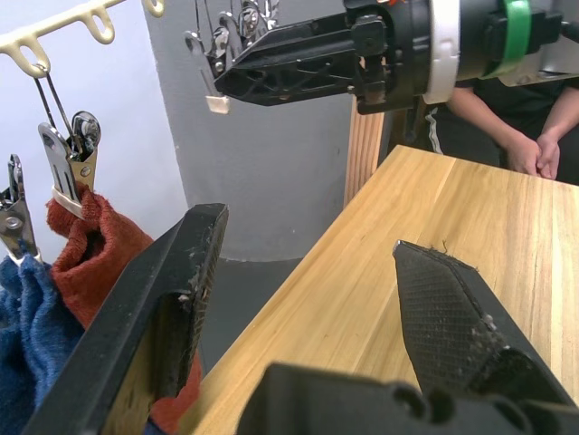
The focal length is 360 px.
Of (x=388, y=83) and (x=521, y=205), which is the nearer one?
(x=388, y=83)

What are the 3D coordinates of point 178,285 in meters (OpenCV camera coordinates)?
(-0.019, 0.012, 0.063)

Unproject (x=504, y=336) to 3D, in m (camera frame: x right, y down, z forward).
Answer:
(0.038, 0.021, 0.062)

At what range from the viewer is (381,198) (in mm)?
479

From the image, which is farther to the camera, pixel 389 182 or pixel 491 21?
pixel 389 182

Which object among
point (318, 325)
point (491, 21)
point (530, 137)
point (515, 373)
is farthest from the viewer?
point (530, 137)

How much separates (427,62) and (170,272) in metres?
0.159

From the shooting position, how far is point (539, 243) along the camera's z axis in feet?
1.259

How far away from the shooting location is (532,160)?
846 mm

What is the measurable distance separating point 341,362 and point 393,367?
0.141 ft

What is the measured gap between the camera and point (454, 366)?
0.069 m

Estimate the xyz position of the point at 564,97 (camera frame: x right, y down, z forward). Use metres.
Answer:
(0.691, -0.298, 0.881)

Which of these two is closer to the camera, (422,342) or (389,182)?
(422,342)

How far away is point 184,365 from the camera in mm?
68

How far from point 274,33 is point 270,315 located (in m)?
0.266

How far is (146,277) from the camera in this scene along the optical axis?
65 millimetres

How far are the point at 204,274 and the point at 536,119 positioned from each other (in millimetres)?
1131

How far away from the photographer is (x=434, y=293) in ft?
0.263

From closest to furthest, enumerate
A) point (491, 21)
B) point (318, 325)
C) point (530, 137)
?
point (491, 21) < point (318, 325) < point (530, 137)

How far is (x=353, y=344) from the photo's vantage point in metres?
0.320

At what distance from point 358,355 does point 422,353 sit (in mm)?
249

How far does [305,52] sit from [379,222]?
0.305 m

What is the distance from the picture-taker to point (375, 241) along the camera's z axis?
1.376 ft
